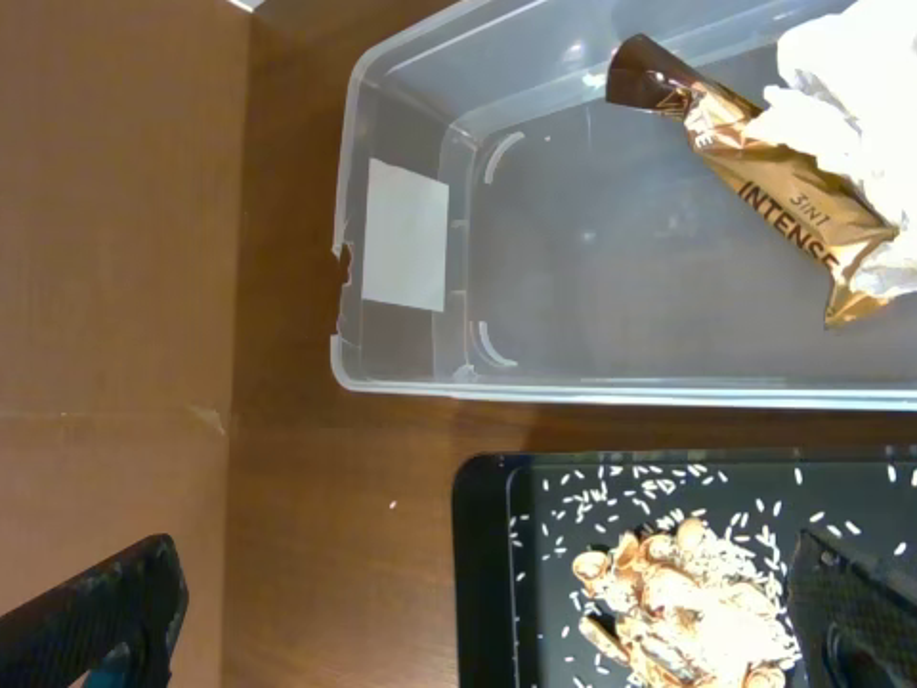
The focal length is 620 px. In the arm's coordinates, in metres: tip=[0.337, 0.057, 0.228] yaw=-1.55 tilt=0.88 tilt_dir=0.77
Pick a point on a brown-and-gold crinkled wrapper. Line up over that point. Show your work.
Brown-and-gold crinkled wrapper: pixel (801, 197)
Spot straight below the gripper: (819, 484)
Offset right in the image ≈ 0.007 m (measured in the arm's xy plane; from this camera angle, the point appears left of the landing spot)
Offset up in the image ≈ 0.120 m
Image right, in the arm's axes = (cos(yaw), sin(yaw)) = (cos(-1.55), sin(-1.55)) = (0.021, -1.000)
Image up, in the arm's axes = (-sin(yaw), cos(yaw)) = (1.000, 0.021)
Move = offset right × image right + offset up × image up = 0.007 × (0.021, -1.000) + 0.120 × (1.000, 0.021) = (0.120, -0.004) m
Goal = tip + move = (0.337, 0.057) + (0.120, -0.004) = (0.457, 0.053) m
Length of the move = √(0.120² + (-0.004)²) = 0.120 m
Lined up already (within 0.02 m)? 0.120 ≥ 0.02, so no
